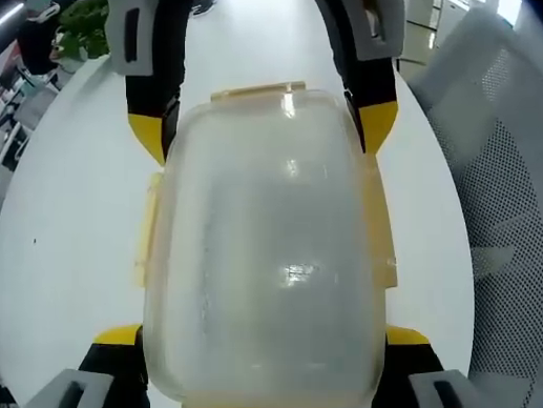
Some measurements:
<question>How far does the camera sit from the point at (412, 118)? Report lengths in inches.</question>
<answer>About 7.8 in.</answer>
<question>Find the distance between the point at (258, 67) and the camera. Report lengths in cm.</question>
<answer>About 26.8 cm.</answer>
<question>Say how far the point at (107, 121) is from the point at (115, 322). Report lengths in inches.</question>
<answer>About 13.0 in.</answer>
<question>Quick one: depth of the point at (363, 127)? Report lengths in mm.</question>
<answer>About 100 mm.</answer>
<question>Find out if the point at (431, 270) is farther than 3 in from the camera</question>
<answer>Yep.</answer>
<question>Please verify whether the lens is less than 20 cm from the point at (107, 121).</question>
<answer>Nope.</answer>
